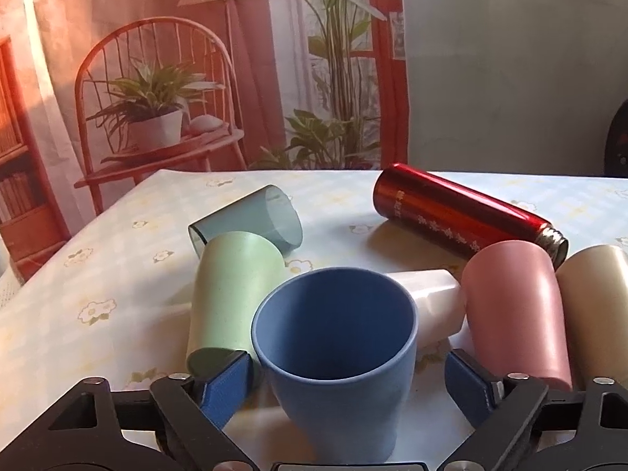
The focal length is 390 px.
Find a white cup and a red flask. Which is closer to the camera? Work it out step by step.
White cup: pixel (433, 304), depth ≈ 25.3 cm
Red flask: pixel (465, 217), depth ≈ 34.1 cm
Comparison: 25.3 < 34.1
Closer: white cup
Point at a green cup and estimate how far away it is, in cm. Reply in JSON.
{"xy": [234, 296], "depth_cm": 25.8}
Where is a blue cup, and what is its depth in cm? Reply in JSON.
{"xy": [335, 359], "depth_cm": 18.0}
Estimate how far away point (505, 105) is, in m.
1.297
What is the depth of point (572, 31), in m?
1.074
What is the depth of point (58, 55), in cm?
61.5
